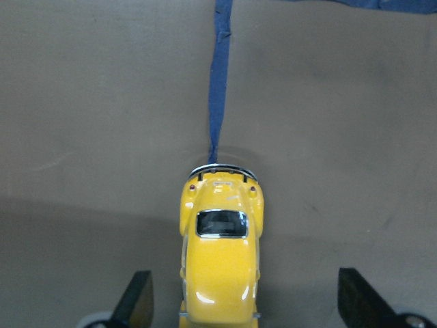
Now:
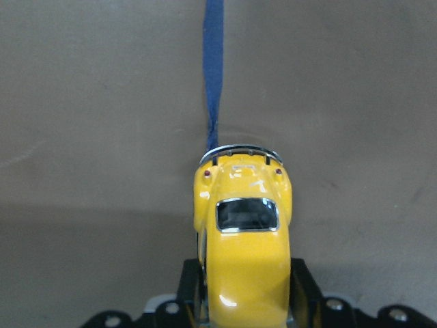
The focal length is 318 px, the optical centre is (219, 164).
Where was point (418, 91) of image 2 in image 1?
[391, 132]
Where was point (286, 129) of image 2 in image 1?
[275, 157]
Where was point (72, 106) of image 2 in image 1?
[98, 125]
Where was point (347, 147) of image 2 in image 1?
[327, 176]
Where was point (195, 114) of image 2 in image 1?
[199, 139]
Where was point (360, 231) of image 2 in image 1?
[335, 250]
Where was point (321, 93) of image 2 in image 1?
[307, 129]
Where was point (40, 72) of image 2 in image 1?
[75, 95]
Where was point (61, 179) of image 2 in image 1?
[83, 184]
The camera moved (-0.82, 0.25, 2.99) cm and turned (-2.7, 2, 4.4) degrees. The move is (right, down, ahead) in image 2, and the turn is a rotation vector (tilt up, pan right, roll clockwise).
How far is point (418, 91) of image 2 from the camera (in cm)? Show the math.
In image 1: (391, 132)
Lens distortion: small
Without the rotation = (391, 132) rotated by (2.7, -2, -4.4) degrees = (375, 105)
Shift in x = 375 − 418 = -43 px
Pixels from centre = 375 − 219 = 156 px
Depth = (focal length × move right − pixels from centre × move ahead) ÷ shift = (318 × (-0.82) − 156 × 2.99) ÷ (-43) = (-260.76 − 466.44) ÷ (-43) = -727.2 ÷ (-43) = 16.9 cm
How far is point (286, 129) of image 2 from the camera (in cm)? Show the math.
In image 1: (275, 157)
Lens distortion: small
Without the rotation = (275, 157) rotated by (2.7, -2, -4.4) degrees = (262, 138)
Shift in x = 262 − 286 = -24 px
Pixels from centre = 262 − 219 = 43 px
Depth = (focal length × move right − pixels from centre × move ahead) ÷ shift = (318 × (-0.82) − 43 × 2.99) ÷ (-24) = (-260.76 − 128.57) ÷ (-24) = -389.33 ÷ (-24) = 16.2 cm
